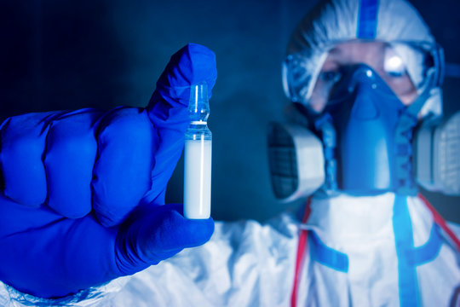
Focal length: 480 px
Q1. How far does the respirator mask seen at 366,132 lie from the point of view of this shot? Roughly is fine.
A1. 0.41 meters

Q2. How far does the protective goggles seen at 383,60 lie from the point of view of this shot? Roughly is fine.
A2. 0.45 meters

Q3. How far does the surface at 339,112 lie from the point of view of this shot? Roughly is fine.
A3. 0.44 meters

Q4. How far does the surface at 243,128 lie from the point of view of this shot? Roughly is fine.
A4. 0.55 meters

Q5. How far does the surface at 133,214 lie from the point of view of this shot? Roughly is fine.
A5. 0.30 meters

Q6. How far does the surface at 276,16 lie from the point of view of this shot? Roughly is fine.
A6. 0.55 meters

